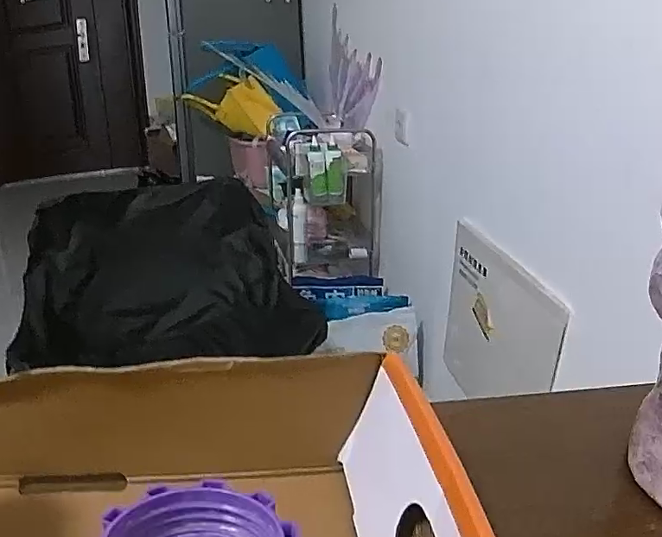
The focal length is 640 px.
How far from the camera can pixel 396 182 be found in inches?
66.56

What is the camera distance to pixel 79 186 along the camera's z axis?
3.896 meters

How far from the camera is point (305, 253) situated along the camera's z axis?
1.820m

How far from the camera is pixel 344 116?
2.084 meters

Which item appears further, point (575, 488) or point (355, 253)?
point (355, 253)

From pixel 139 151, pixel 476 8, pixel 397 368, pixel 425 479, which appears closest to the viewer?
pixel 425 479

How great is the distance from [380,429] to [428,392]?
4.081ft

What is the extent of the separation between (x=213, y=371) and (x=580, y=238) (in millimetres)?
739

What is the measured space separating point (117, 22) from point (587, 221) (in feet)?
12.709

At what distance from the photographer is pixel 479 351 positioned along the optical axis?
1211 mm

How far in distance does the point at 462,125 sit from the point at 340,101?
91.4cm

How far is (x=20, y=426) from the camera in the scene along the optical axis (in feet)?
0.923

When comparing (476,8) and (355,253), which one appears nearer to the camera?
(476,8)

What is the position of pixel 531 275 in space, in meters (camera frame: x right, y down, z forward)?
(0.330, 0.000, 1.025)

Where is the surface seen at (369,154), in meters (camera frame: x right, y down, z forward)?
(0.111, -0.314, 1.750)

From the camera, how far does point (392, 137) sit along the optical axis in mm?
1691

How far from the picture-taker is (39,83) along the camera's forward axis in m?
3.926

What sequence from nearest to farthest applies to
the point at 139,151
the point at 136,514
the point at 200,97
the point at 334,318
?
the point at 136,514 < the point at 334,318 < the point at 200,97 < the point at 139,151

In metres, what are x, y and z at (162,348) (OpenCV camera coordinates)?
(-0.333, 0.156, 1.242)

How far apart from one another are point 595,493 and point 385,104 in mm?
1498

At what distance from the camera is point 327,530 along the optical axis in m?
0.280

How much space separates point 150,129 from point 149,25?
74.1 cm

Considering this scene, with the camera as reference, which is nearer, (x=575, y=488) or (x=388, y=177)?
(x=575, y=488)
